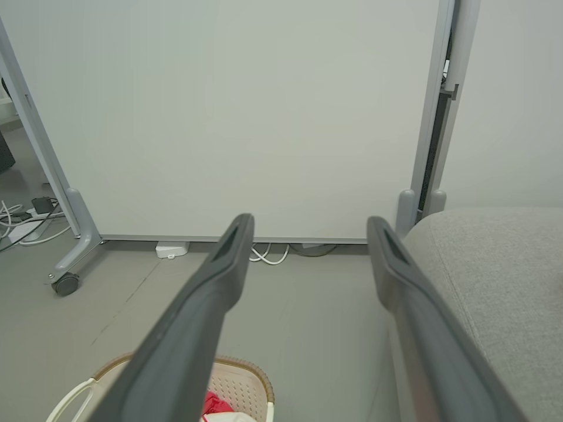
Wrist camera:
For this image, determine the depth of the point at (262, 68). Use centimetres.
63cm

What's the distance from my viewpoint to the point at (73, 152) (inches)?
32in

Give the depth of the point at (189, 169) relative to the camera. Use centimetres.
79cm

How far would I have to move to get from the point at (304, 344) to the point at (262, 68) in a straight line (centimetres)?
62cm

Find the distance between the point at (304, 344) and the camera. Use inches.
25in

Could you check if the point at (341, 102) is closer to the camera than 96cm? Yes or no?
Yes

